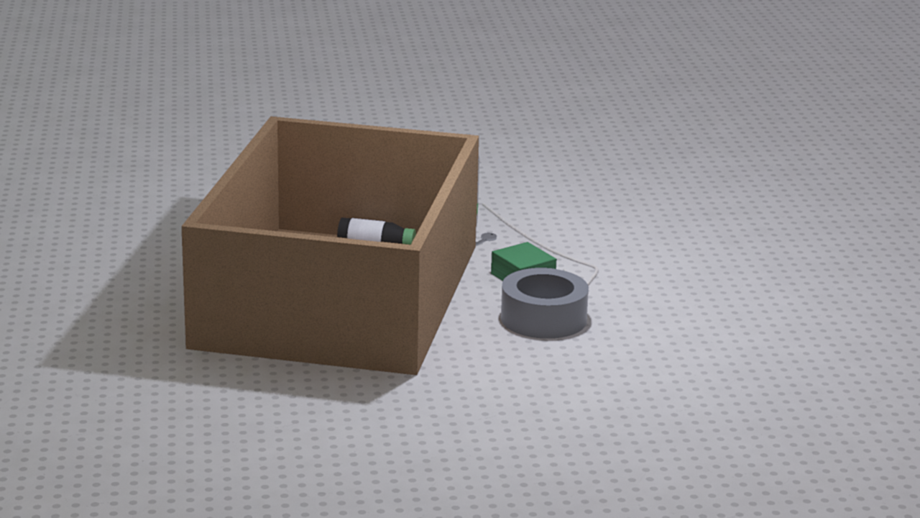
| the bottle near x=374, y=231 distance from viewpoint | 2.8 m |
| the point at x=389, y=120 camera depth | 3.3 m |
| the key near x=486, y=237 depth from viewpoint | 2.8 m |
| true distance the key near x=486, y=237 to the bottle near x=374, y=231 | 0.2 m |
